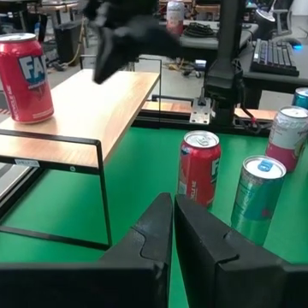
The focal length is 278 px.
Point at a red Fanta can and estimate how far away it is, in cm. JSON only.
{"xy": [23, 77], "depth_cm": 37.9}
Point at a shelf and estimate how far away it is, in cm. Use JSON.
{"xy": [86, 108], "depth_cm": 47.5}
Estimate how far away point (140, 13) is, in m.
0.339
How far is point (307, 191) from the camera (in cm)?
51.7
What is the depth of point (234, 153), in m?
0.635
